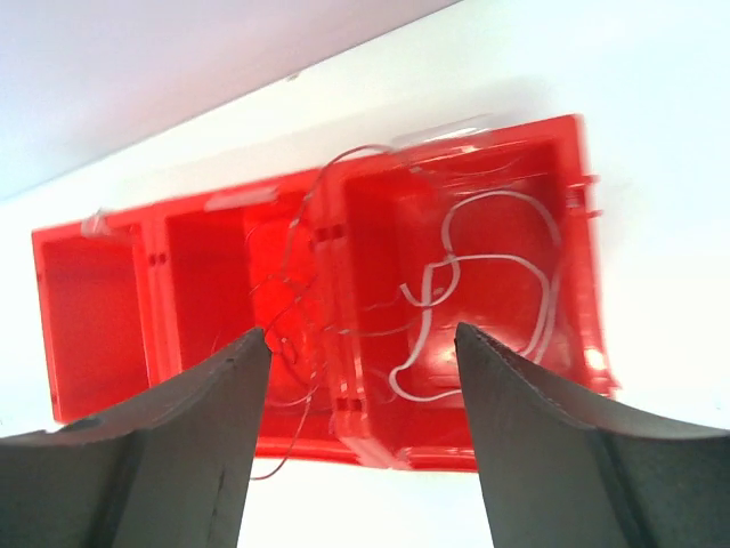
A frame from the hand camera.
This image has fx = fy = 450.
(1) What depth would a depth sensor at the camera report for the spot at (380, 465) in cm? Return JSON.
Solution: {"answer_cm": 26.0}
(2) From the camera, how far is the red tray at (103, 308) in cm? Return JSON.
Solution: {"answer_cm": 35.3}
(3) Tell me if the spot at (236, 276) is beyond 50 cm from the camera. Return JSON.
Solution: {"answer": false}
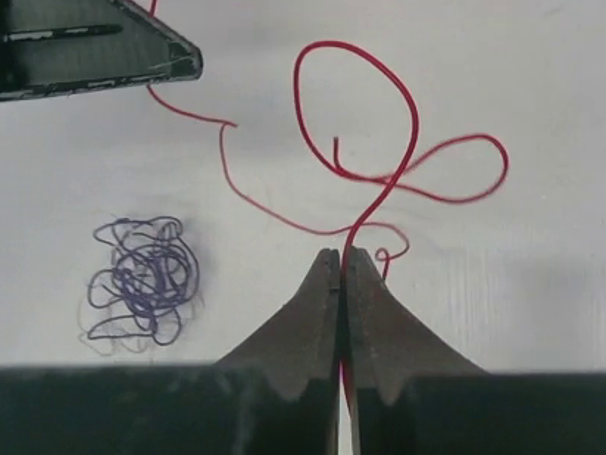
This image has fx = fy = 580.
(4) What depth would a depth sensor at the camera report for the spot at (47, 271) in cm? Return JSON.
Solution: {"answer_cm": 50.9}
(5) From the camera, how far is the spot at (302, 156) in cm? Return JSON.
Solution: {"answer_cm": 41.5}
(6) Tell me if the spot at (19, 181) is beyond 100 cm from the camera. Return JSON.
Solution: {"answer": false}
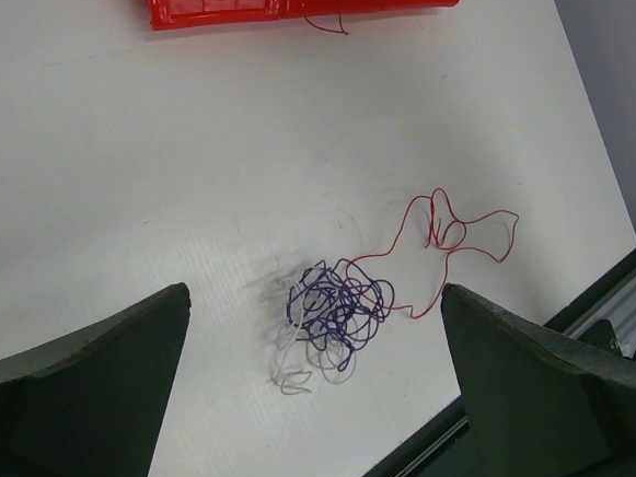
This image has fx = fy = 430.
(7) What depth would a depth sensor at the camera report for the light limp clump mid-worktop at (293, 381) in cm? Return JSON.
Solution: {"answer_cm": 39.7}
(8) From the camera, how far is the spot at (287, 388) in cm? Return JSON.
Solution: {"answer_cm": 39.3}
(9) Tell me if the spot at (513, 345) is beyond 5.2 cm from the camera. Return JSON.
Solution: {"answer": true}
